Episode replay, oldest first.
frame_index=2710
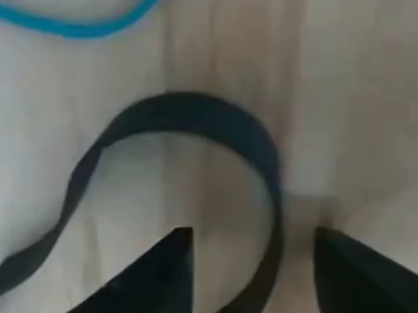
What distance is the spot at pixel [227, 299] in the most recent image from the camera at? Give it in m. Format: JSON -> {"answer_m": 0.112}
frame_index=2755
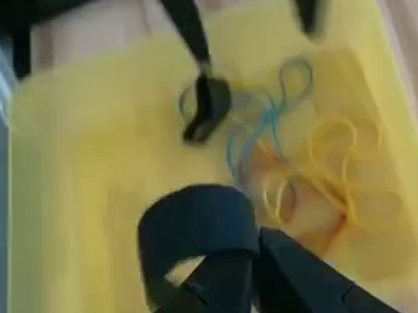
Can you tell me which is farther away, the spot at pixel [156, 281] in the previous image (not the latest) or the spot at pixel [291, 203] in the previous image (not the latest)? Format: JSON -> {"answer": "spot at pixel [291, 203] in the previous image (not the latest)"}
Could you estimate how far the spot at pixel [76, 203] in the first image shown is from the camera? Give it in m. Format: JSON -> {"answer_m": 0.105}
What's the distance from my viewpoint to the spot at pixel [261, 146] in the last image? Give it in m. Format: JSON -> {"answer_m": 0.334}
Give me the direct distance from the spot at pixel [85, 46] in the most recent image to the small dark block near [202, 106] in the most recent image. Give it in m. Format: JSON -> {"answer_m": 0.151}
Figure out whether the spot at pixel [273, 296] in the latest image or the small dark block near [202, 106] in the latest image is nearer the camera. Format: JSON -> {"answer": "spot at pixel [273, 296] in the latest image"}
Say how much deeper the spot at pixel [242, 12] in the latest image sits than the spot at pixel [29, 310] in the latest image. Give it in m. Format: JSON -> {"answer_m": 0.060}
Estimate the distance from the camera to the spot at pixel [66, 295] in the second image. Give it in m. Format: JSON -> {"answer_m": 0.346}
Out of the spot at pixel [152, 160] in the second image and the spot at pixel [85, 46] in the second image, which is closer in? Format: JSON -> {"answer": "spot at pixel [152, 160] in the second image"}
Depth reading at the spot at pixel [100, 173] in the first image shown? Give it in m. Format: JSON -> {"answer_m": 0.101}
